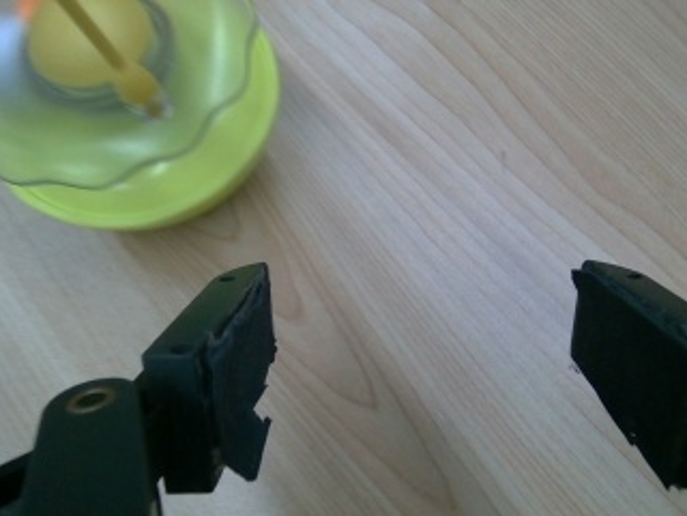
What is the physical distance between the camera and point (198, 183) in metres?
0.14

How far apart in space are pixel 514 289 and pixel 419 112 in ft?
0.27

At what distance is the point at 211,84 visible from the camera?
12.5 cm

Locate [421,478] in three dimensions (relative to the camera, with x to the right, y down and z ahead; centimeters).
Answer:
(2.6, 7.3, 15.2)

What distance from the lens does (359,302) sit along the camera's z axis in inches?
6.60

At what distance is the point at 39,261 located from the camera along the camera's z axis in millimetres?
169

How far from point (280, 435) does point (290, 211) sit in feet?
0.26

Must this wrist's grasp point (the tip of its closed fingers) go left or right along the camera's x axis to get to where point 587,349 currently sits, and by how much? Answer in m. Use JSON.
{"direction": "right", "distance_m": 0.032}

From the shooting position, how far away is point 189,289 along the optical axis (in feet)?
0.55

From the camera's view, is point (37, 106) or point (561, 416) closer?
point (37, 106)

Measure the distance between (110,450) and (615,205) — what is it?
7.47 inches

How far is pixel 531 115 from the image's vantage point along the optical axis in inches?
7.52

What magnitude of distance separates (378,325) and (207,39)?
0.10 m

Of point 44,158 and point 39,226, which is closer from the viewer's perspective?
point 44,158

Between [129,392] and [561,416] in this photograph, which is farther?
[561,416]

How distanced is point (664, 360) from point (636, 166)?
0.15 m

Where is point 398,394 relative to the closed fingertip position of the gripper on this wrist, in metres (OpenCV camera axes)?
(0.000, 0.040, 0.048)

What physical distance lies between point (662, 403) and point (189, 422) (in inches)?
2.84

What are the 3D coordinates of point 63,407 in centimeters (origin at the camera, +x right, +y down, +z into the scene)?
(-3.7, 2.0, 6.5)

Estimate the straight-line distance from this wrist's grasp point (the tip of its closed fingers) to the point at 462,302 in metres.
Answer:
0.06

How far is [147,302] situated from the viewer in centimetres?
16.6

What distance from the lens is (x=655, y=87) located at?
0.20m

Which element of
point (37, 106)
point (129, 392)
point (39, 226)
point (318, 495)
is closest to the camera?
point (129, 392)

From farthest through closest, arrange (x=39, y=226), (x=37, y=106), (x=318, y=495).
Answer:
(x=39, y=226), (x=318, y=495), (x=37, y=106)

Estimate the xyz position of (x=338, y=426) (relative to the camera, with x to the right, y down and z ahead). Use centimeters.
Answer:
(-0.1, 5.6, 15.6)

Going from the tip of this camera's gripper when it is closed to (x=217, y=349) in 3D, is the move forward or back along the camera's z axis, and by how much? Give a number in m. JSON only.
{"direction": "back", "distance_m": 0.038}

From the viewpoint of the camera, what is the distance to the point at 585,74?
197 mm
